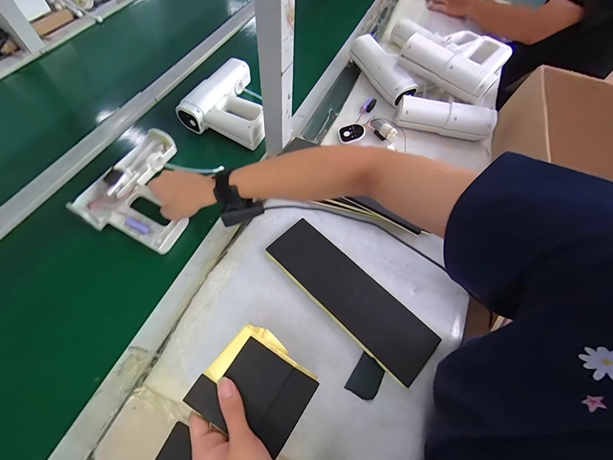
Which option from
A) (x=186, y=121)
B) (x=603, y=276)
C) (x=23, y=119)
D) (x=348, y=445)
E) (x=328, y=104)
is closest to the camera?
(x=603, y=276)

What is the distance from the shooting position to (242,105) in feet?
2.054

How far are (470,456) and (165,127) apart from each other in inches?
30.19

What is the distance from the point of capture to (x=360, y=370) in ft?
1.347

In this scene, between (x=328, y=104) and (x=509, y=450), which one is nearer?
(x=509, y=450)

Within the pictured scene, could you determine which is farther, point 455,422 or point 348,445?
point 348,445

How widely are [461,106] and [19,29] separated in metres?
1.043

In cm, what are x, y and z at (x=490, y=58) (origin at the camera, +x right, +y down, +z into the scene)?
(48.7, -45.4, 74.4)

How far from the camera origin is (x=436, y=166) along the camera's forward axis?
1.032 feet

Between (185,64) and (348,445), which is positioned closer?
(348,445)

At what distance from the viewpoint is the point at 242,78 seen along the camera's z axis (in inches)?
26.51

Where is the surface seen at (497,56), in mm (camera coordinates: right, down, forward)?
(489, -445, 720)

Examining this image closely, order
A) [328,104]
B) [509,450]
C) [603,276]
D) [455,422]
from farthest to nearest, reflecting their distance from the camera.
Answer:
[328,104], [455,422], [509,450], [603,276]

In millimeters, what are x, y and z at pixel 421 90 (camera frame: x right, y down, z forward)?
(286, -348, 700)

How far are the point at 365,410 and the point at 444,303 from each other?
210 millimetres

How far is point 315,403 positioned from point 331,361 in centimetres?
5.8

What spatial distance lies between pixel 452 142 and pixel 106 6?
3.423ft

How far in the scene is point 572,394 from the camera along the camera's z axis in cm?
18.4

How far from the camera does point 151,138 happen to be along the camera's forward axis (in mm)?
565

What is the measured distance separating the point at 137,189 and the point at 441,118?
2.139ft

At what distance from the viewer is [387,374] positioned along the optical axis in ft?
1.346

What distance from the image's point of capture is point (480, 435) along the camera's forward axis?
0.250 m

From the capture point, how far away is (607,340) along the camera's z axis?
174 millimetres
